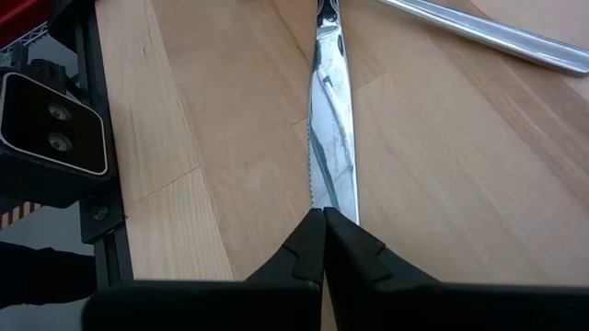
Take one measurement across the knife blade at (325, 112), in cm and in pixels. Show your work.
Physical span ≈ 1.8 cm
Endpoints: (308, 113), (352, 111)
Apparent span = sqrt((352 - 308)^2 + (113 - 111)^2) = 44 px
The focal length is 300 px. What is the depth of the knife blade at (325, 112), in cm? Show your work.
Depth = focal length * physical span / apparent span = 300 * 1.8 / 44 = 12.3 cm
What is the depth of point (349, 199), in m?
0.110
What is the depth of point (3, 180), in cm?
11.3
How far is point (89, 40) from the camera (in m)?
0.207
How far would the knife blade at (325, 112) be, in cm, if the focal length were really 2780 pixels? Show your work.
Depth = focal length * physical span / apparent span = 2780 * 1.8 / 44 = 113.7 cm
